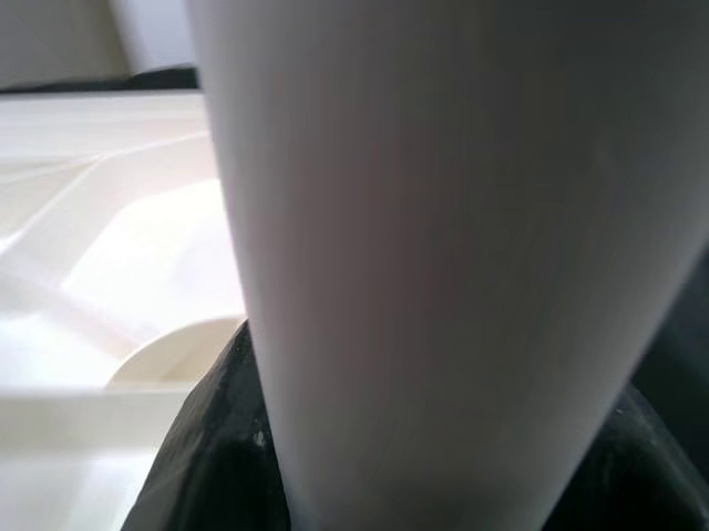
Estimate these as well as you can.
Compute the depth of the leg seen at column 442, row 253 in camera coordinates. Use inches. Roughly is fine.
It's roughly 2 in from the lens.
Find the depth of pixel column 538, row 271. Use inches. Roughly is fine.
Approximately 2 in.
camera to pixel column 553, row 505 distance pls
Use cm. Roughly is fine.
Depth: 6 cm.
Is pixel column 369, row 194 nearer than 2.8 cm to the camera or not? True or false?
False.
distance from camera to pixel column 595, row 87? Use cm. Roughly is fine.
Estimated at 4 cm.
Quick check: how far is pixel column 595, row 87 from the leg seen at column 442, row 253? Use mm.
Somewhere around 21 mm.
